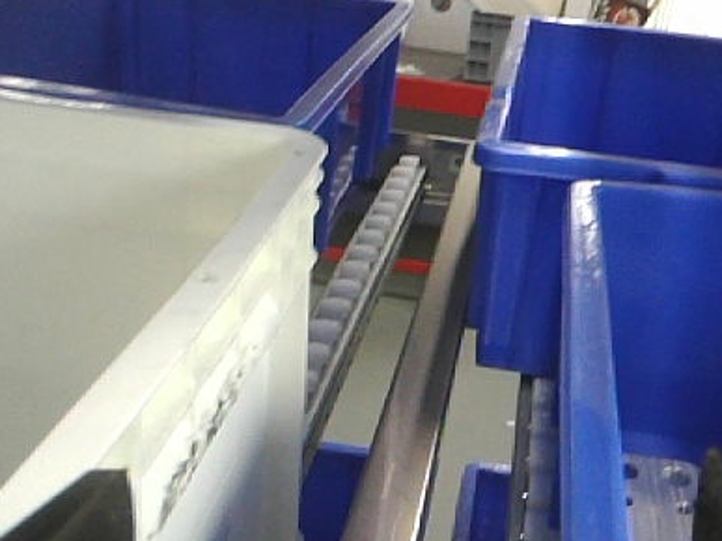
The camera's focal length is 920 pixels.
[INFO] depth at pixel (538, 239): 63.9 cm.
[INFO] nearer of pixel (135, 347) and pixel (236, 400): Pixel (135, 347).
[INFO] farther object (pixel (40, 28) | pixel (163, 153)): Pixel (40, 28).
[INFO] pixel (586, 459) range from camera: 35.8 cm.
[INFO] depth to pixel (331, 36): 101.3 cm.
[INFO] pixel (236, 400) → pixel (586, 459) length: 13.8 cm.
